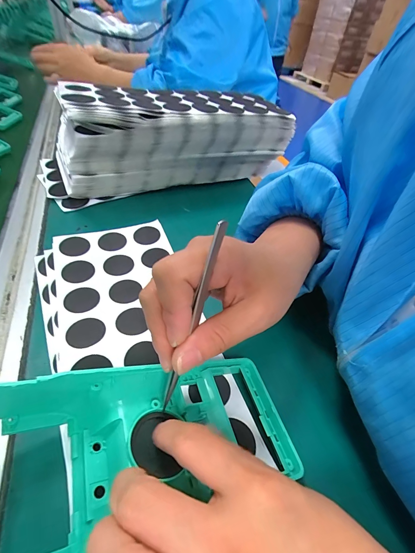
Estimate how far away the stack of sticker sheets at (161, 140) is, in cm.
40.2
